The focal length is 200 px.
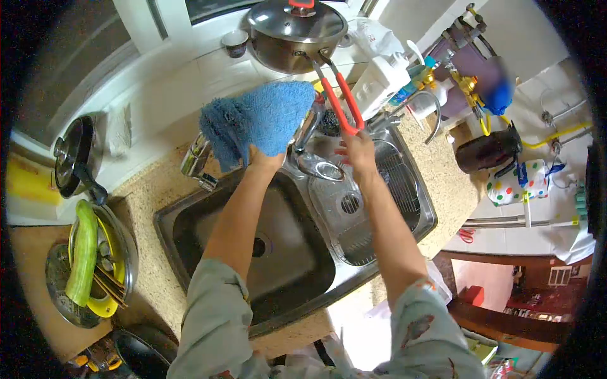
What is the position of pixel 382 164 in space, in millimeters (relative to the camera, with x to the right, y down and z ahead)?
(258, -85, 606)

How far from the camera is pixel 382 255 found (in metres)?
0.313

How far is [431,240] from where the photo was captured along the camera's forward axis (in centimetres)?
50.8

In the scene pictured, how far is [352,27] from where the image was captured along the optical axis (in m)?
0.374

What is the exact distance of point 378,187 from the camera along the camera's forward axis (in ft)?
1.080

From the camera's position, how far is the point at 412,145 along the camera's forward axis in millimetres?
548

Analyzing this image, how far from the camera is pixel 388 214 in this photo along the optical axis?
1.035 feet

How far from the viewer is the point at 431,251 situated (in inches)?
19.99

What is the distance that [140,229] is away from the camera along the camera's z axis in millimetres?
372

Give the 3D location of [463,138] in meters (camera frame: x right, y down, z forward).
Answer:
(0.645, -0.210, 0.576)

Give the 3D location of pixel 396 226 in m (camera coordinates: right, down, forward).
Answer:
(0.160, 0.063, 0.307)

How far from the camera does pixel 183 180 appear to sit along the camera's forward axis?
15.87 inches
